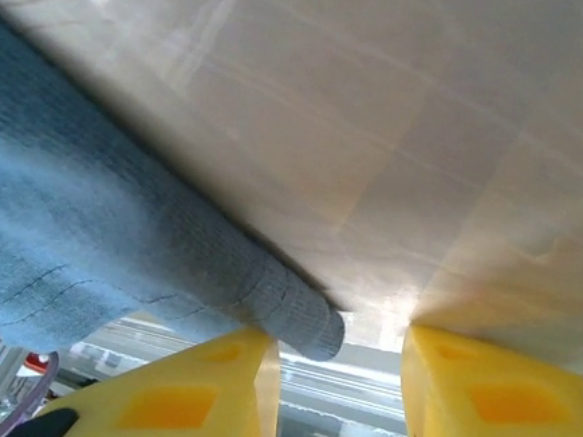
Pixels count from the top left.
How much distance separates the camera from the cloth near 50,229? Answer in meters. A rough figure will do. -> Estimated at 0.07 m.
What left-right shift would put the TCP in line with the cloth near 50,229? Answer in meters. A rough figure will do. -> 0.04 m to the left to line up with the cloth near 50,229.
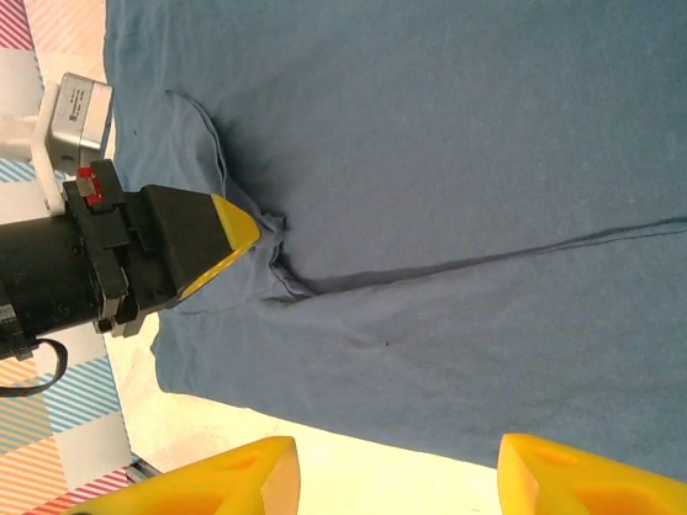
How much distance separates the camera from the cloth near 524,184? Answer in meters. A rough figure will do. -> Estimated at 0.21 m.
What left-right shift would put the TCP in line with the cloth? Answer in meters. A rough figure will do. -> 0.06 m to the right to line up with the cloth.
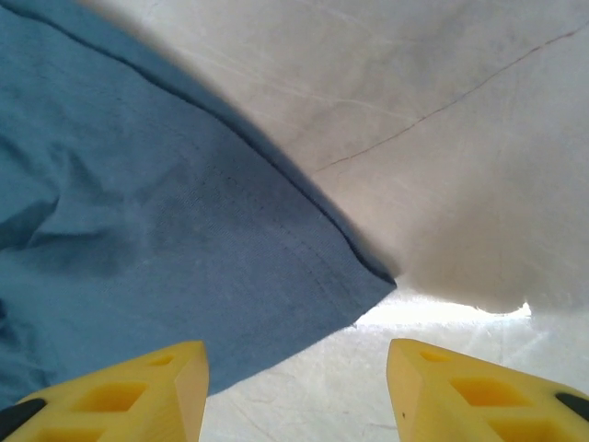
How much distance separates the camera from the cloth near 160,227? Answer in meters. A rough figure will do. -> Estimated at 0.14 m.
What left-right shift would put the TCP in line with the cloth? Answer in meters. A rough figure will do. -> 0.05 m to the left to line up with the cloth.
